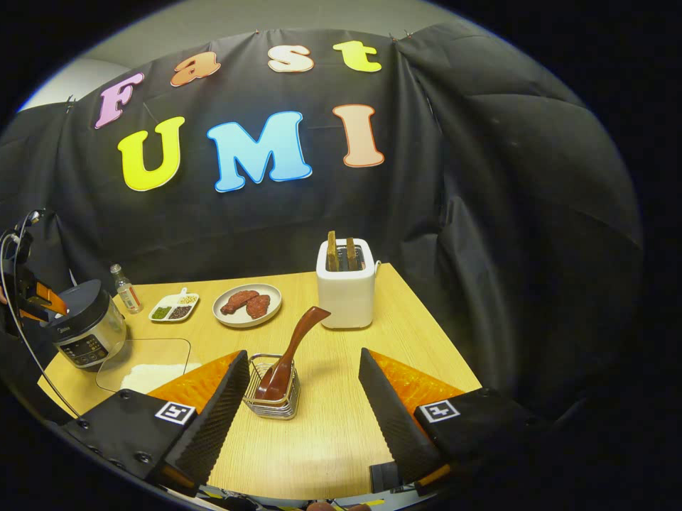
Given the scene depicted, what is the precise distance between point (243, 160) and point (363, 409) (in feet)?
2.79

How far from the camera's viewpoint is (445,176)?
0.83 m

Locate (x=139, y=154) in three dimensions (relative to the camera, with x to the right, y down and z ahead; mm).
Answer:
(-731, -456, 513)

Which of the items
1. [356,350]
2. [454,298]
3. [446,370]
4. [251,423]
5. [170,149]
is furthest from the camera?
[454,298]

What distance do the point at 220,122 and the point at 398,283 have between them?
34.08 inches

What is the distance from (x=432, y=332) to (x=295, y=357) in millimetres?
293

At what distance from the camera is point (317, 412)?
0.887 feet

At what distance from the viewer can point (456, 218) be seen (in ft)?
2.66

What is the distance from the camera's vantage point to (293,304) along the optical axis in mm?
588

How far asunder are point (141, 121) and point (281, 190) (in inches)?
27.97

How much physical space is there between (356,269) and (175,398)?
407 millimetres

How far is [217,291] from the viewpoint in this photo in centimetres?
66.5

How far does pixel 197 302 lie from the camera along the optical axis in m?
0.60

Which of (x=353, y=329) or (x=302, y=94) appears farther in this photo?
(x=302, y=94)

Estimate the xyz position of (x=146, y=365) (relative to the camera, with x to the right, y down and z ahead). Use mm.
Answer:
(-415, 282, 302)

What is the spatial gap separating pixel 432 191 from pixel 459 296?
47.3 centimetres

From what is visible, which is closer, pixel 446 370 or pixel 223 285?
pixel 446 370

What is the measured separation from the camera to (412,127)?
0.76 m

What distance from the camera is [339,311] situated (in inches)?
18.22

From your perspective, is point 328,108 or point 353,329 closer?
point 353,329

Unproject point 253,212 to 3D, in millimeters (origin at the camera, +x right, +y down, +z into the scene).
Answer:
(-305, -176, 746)

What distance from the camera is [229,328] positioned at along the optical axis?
0.49 m

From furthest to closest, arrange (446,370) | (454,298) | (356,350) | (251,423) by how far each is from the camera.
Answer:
(454,298), (356,350), (446,370), (251,423)
